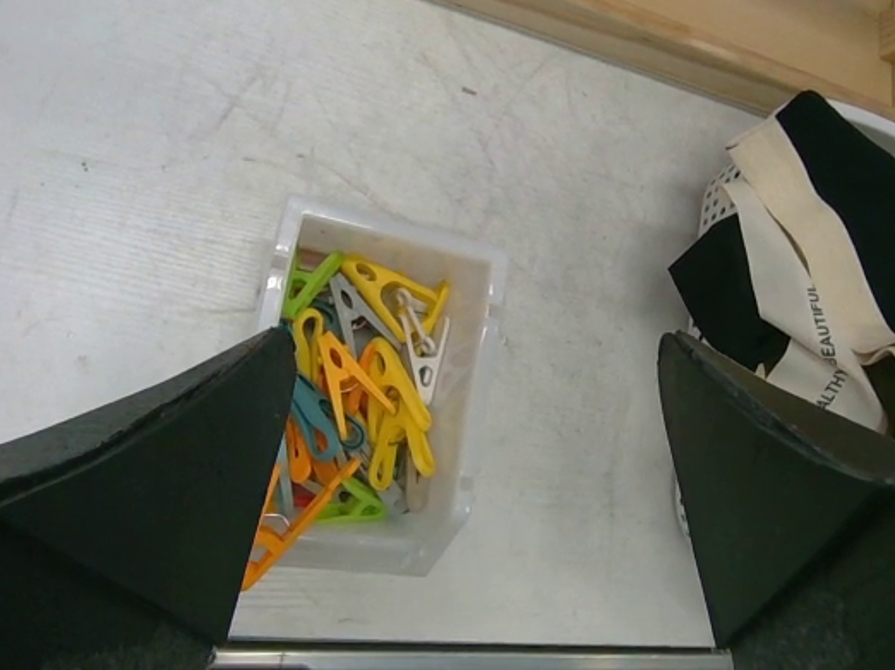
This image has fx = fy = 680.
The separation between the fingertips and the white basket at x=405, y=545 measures 24 centimetres.
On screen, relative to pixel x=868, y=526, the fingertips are higher.
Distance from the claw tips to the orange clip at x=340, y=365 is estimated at 22 centimetres.
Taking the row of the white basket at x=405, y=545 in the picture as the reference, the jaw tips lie above it.
